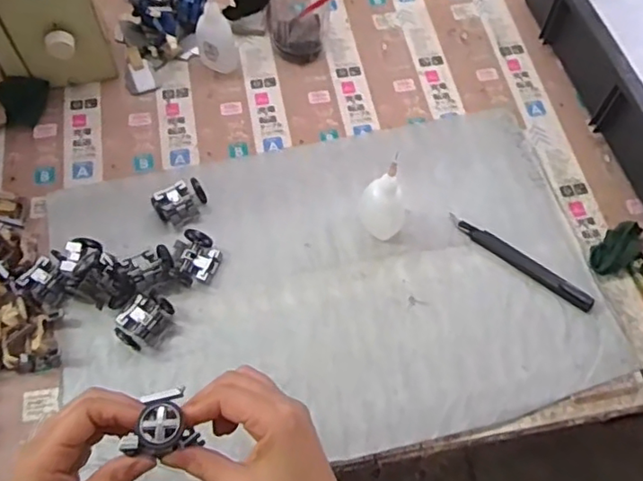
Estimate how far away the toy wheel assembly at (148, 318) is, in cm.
51.3
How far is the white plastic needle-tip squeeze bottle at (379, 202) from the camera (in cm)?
53.1
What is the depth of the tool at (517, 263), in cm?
55.4
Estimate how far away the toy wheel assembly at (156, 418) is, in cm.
35.0
